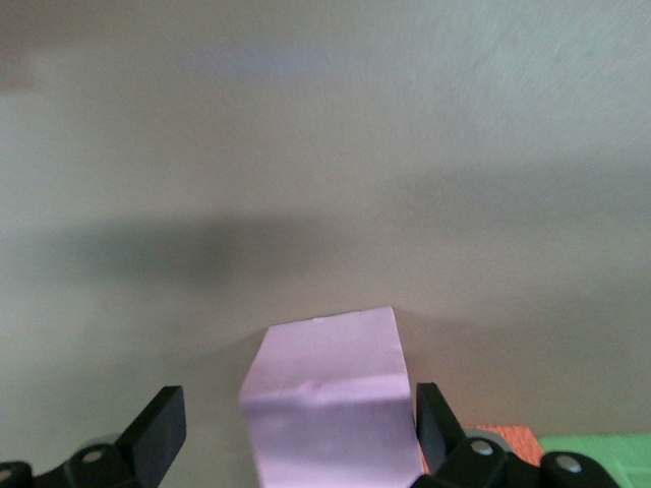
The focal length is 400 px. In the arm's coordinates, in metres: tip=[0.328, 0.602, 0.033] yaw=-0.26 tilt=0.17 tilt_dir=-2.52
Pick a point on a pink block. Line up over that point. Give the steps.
Pink block: pixel (330, 407)
Where the gripper would land: (301, 388)
Offset right in the image ≈ 0.014 m
Offset up in the image ≈ 0.008 m (measured parallel to the ground, though from here the point appears below the landing spot)
Image right, in the arm's axes = (cos(yaw), sin(yaw)) = (cos(-0.26), sin(-0.26)) = (0.966, -0.257)
Image up, in the arm's axes = (-sin(yaw), cos(yaw)) = (0.257, 0.966)
Move = offset right × image right + offset up × image up = 0.014 × (0.966, -0.257) + 0.008 × (0.257, 0.966) = (0.016, 0.004) m
Target = tip + move = (0.328, 0.602) + (0.016, 0.004) = (0.344, 0.606) m
Distance to move = √(0.016² + 0.004²) = 0.016 m
Lined up before the move (within 0.02 m)? 0.016 < 0.02, so yes
